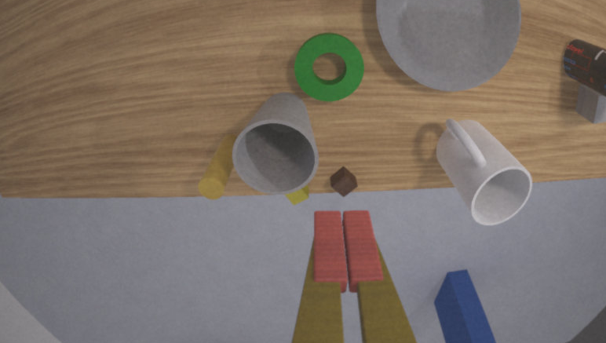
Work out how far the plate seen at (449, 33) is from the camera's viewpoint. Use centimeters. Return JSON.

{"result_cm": 25.2}

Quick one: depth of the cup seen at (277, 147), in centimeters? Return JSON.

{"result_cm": 29.8}

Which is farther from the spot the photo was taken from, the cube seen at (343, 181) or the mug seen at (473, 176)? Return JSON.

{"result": "cube"}

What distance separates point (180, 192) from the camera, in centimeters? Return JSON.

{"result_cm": 37.4}

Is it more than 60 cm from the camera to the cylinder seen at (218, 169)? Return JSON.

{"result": false}

